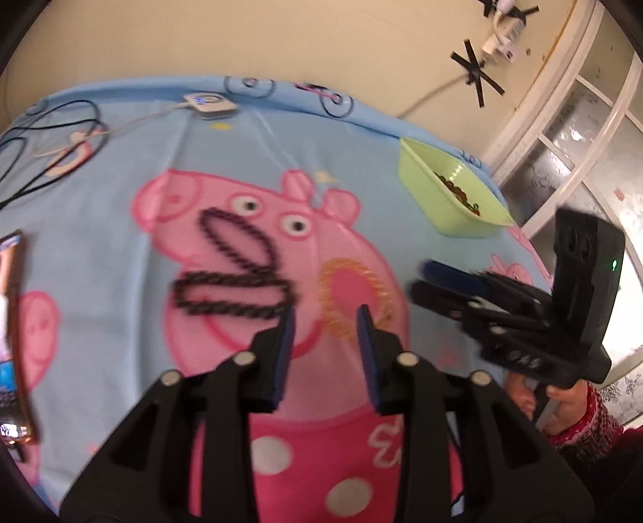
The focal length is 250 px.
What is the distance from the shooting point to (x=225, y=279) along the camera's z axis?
14.9 cm

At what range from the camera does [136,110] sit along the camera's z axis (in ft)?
0.753

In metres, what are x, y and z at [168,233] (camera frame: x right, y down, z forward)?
(-0.112, -0.016, 0.154)

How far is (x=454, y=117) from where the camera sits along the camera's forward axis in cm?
48.5

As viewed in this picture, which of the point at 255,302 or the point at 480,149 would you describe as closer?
the point at 255,302

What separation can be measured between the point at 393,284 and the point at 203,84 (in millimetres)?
386

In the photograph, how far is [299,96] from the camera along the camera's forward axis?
346mm

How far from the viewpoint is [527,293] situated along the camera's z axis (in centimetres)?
16.0

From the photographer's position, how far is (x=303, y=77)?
0.353 meters

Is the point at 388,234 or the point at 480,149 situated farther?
the point at 480,149

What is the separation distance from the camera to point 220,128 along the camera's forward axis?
0.260 meters

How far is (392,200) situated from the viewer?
11.32 inches

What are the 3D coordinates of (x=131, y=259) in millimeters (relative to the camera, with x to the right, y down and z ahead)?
(-129, 2, 130)

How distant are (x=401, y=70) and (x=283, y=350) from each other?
51.6cm

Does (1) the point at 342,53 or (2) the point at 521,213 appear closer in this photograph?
(1) the point at 342,53

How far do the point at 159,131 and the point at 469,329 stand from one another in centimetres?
35.4

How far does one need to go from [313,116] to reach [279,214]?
0.259 meters
